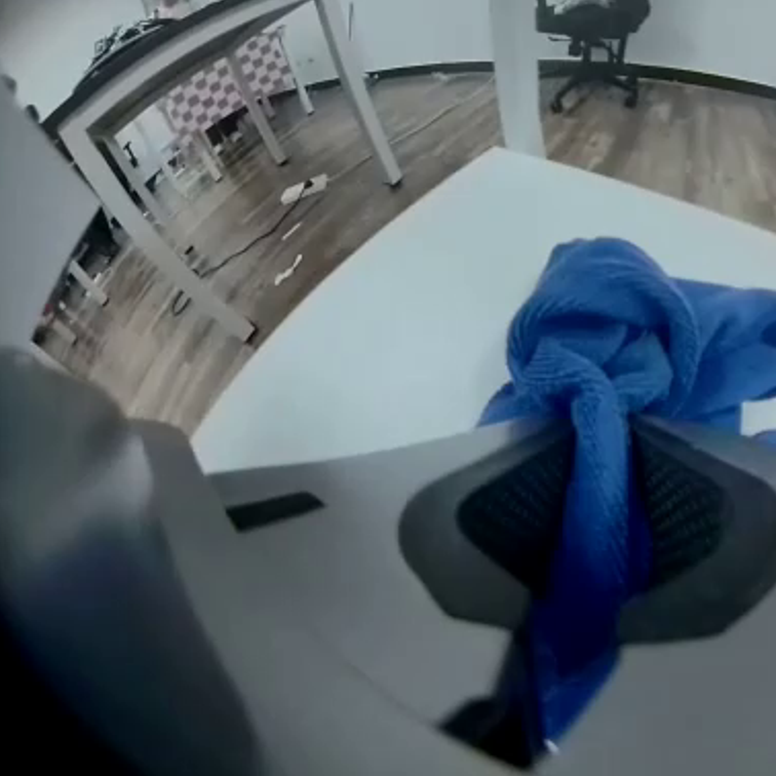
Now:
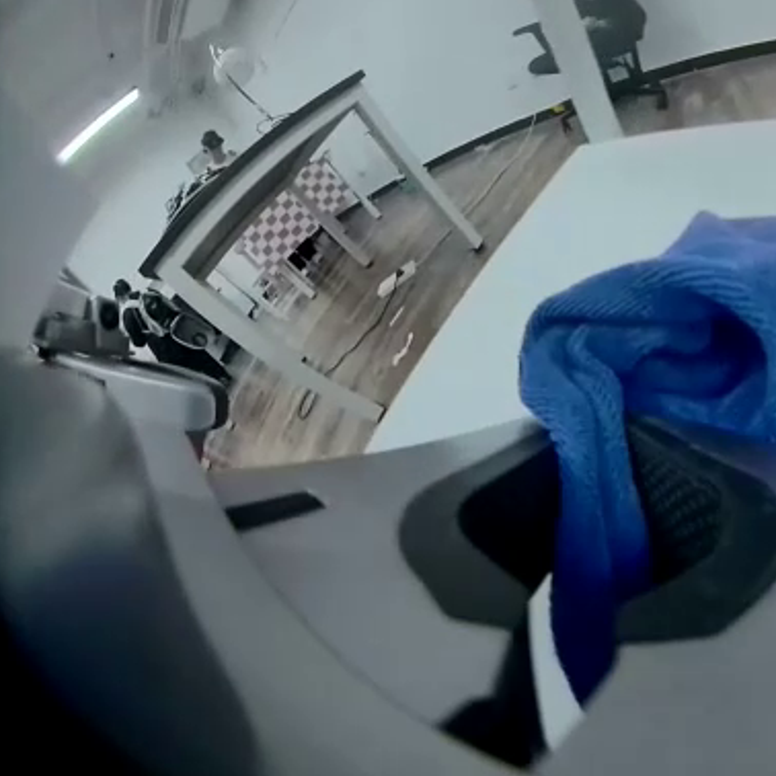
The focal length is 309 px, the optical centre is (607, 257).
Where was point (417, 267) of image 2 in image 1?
[328, 183]
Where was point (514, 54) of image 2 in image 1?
out of view
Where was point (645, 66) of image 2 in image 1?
[628, 58]
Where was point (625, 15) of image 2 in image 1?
[629, 2]
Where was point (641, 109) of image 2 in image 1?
[609, 99]
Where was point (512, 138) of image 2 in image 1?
[472, 77]
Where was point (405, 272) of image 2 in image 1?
[314, 184]
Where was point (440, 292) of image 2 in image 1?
[342, 219]
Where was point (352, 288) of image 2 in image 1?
[262, 180]
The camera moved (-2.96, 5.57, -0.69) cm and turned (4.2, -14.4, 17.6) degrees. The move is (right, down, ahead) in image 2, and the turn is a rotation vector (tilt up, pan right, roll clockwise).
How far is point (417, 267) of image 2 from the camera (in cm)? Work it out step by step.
Match in image 1: (328, 183)
Lens distortion: too large to triangulate
Estimated depth ≈ 133.8 cm
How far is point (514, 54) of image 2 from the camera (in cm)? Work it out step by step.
Match in image 1: out of view, so can't triangulate
Estimated depth ≈ 185.3 cm
